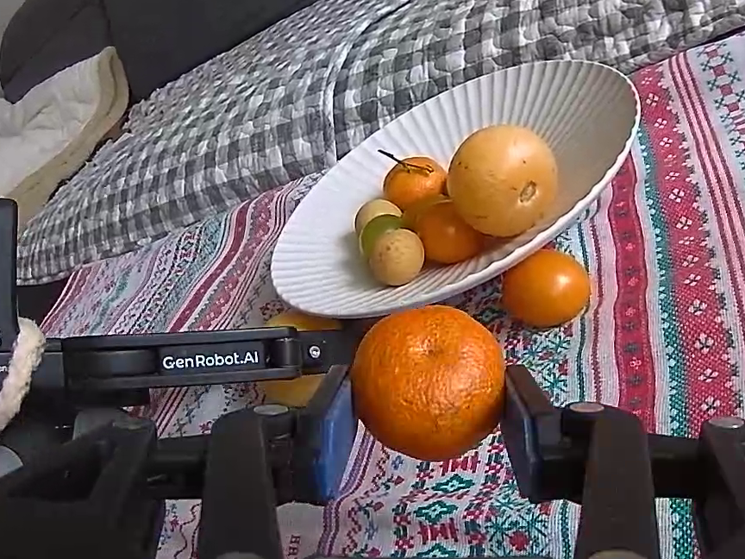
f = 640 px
- For the small yellow fruit at (396,255) to end up at the white ribbed plate at (583,107), does it shift right or left?
- right
- In terms of the image's left and right, which way does the small yellow fruit at (396,255) go to reach the small orange fruit at (544,291)?
- right
- Is the small orange fruit at (544,291) wider than 2 cm across?
- yes
